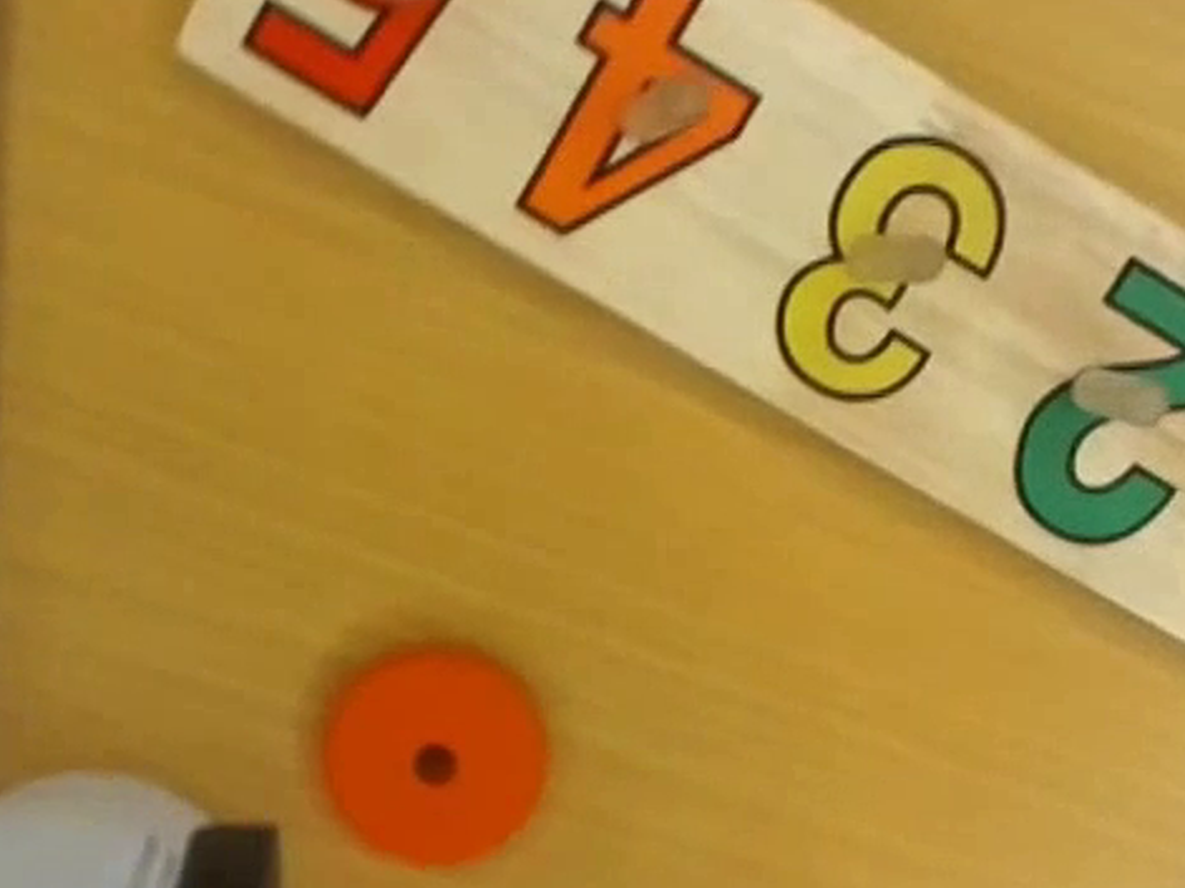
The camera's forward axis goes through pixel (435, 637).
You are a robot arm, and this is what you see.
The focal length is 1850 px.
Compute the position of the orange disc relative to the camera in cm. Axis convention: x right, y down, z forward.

0.1, 2.8, 30.5

